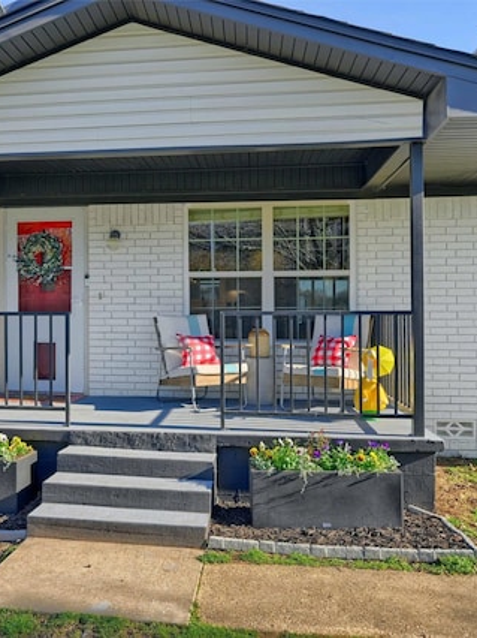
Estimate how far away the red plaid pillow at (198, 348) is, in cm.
591.0
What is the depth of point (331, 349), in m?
5.645
